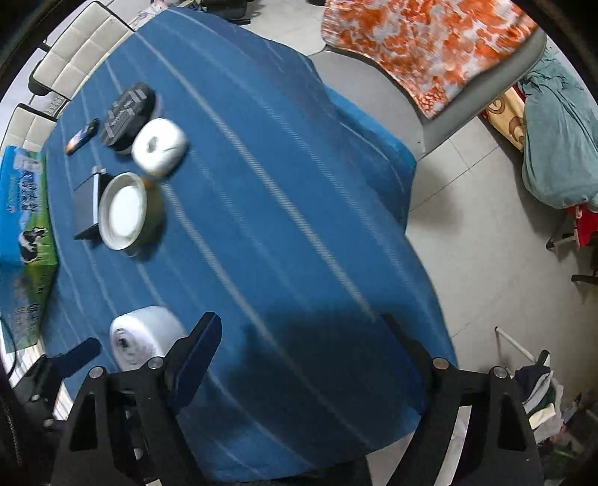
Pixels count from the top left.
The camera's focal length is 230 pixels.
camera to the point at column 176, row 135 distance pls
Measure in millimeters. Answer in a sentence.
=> Along the camera's viewing axis, the point at column 176, row 135 is 142 millimeters out.
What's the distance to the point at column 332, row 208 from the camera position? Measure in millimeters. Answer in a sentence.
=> In this image, the depth of the point at column 332, row 208 is roughly 145 millimeters.
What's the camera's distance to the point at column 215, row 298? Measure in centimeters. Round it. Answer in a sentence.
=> In this image, the depth of the point at column 215, row 298 is roughly 16 centimeters.
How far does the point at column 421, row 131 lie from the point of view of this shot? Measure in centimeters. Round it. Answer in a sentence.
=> The range from the camera to the point at column 421, row 131 is 40 centimeters.
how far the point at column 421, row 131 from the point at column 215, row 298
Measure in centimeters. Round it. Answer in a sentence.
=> From the point at column 421, row 131 to the point at column 215, row 298 it is 51 centimeters.
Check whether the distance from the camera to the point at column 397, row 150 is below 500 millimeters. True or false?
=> true
